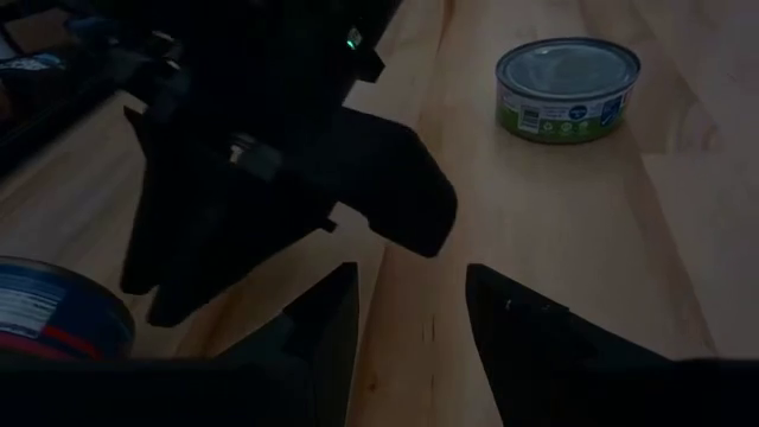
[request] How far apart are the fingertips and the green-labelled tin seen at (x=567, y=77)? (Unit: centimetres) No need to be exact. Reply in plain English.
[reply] 20 centimeters away.
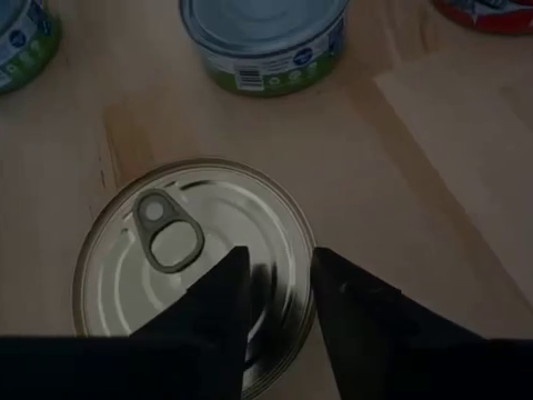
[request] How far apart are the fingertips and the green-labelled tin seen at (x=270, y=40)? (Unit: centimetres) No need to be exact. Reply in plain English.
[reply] 11 centimeters away.
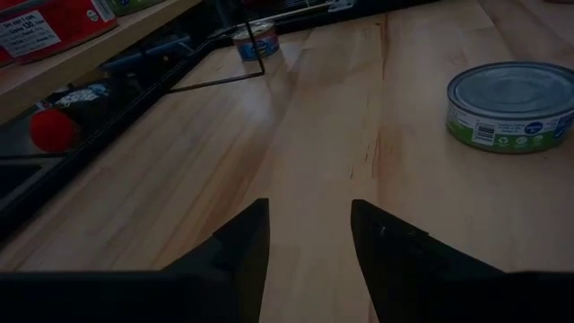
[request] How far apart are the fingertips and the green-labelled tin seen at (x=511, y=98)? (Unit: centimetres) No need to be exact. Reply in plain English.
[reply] 19 centimeters away.
